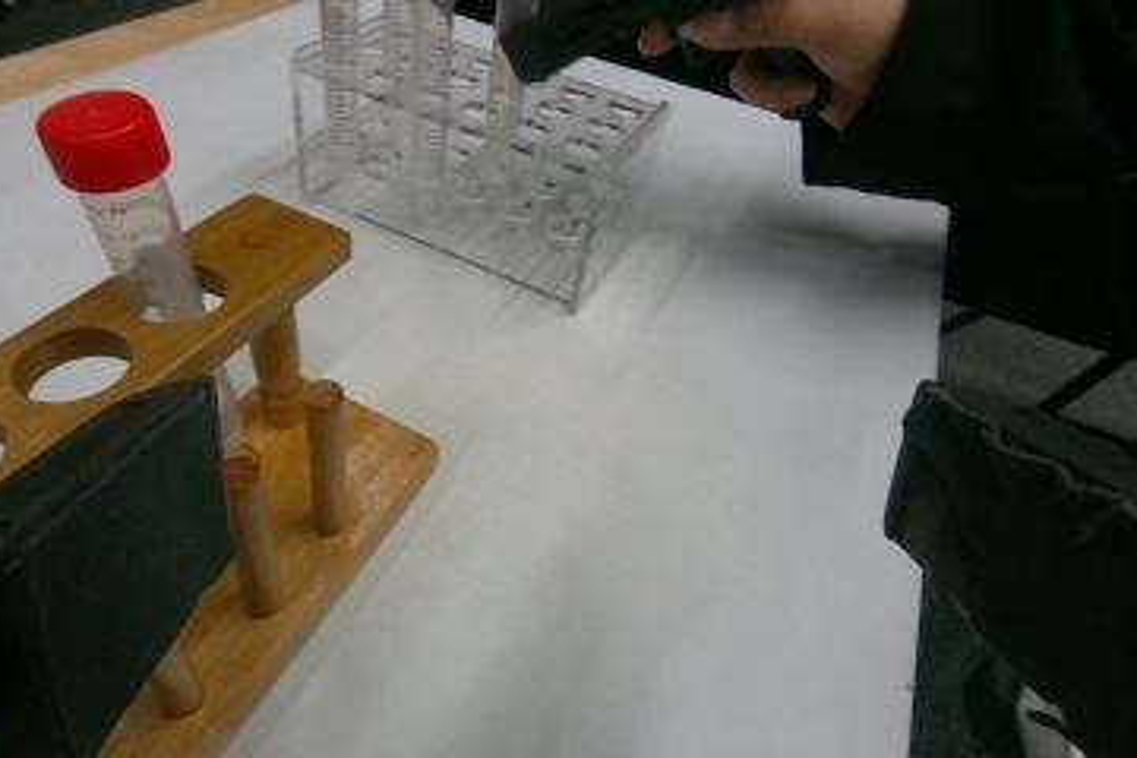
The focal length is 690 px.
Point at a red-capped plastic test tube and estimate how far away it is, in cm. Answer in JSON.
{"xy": [99, 131], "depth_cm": 12.2}
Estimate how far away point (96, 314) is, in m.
0.15
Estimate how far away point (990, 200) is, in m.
0.32
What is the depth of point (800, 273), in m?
0.36
